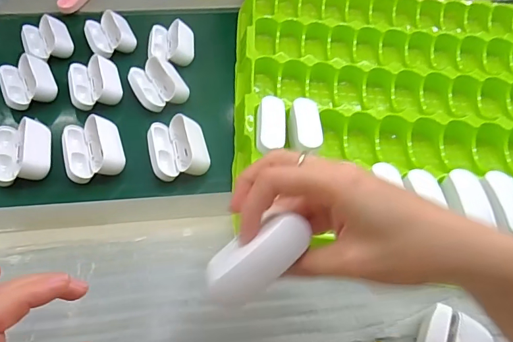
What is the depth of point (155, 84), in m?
0.438
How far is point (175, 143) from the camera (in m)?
0.378
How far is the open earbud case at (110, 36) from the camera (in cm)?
49.4
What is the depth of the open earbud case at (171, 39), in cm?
48.9
